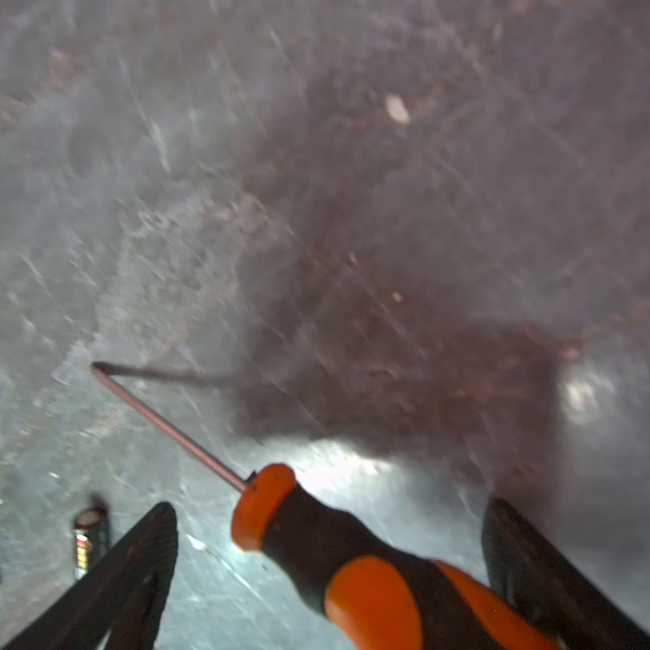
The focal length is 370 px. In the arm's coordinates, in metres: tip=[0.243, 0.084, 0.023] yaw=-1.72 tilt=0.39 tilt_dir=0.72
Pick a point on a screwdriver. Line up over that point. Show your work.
Screwdriver: pixel (402, 601)
Spot straight below the gripper: (321, 524)
Gap right in the picture ≈ 0.022 m
Gap up in the picture ≈ 0.009 m, ignoring height (the point only appears below the landing spot because of the viewpoint)
Picture right, in the arm's axes = (cos(yaw), sin(yaw)) = (cos(-1.72), sin(-1.72)) = (-0.149, -0.989)
Picture up, in the arm's axes = (-sin(yaw), cos(yaw)) = (0.989, -0.149)
Move = gap right × picture right + gap up × picture up = 0.022 × (-0.149, -0.989) + 0.009 × (0.989, -0.149) = (0.006, -0.023) m
New position = tip + move = (0.243, 0.084) + (0.006, -0.023) = (0.249, 0.061) m
Length of the move = √(0.006² + (-0.023)²) = 0.024 m
Lined up to begin with (within 0.02 m)? 0.024 ≥ 0.02, so no
